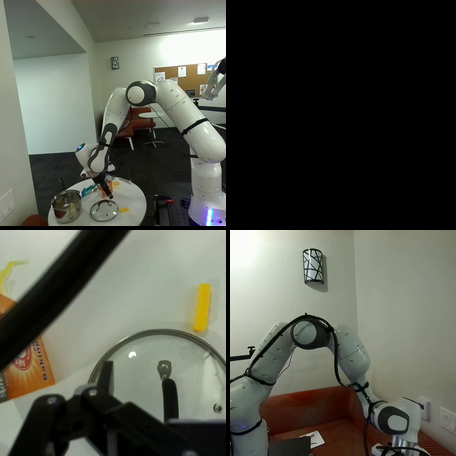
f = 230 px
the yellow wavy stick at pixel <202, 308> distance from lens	25.1 centimetres
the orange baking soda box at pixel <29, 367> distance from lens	21.1 centimetres
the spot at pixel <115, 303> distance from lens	26.8 centimetres
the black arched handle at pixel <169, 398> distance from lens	19.4 centimetres
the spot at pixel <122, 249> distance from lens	27.1 centimetres
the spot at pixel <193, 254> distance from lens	26.4 centimetres
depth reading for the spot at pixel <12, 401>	26.8 centimetres
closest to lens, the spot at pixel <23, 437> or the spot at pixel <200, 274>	the spot at pixel <23, 437>
